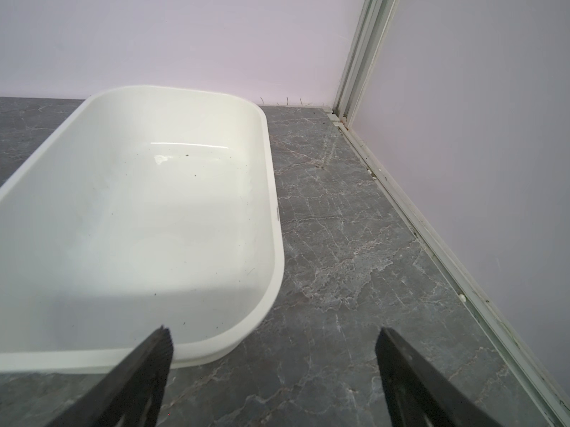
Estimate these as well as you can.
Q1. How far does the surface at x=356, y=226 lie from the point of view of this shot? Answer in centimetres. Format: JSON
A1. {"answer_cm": 25.6}

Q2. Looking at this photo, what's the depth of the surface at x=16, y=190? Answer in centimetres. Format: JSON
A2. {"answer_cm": 13.3}

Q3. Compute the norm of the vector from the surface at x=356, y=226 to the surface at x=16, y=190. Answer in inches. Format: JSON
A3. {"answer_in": 10.4}

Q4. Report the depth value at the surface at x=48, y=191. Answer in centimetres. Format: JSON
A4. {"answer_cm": 15.4}

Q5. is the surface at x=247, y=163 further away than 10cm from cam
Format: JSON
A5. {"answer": true}

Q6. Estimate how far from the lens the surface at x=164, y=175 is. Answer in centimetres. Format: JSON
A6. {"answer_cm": 24.6}

